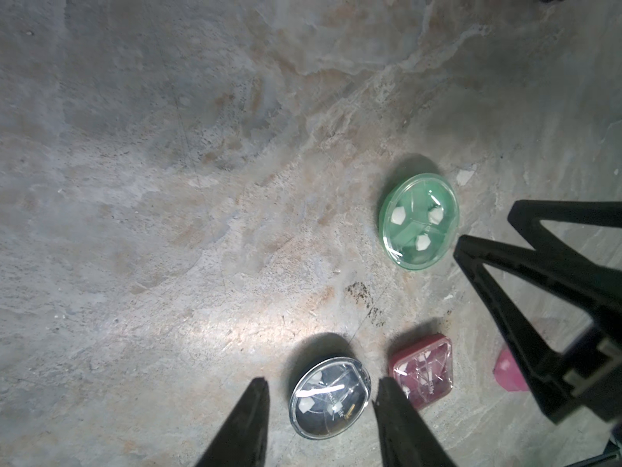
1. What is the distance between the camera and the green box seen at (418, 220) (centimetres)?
23.0 centimetres
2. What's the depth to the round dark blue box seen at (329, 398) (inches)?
9.0 inches
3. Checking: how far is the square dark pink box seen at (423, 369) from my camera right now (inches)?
9.8 inches
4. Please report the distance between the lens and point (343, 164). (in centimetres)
20.2 centimetres
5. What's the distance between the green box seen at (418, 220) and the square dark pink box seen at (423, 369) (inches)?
5.4 inches
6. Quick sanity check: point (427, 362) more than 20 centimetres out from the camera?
yes
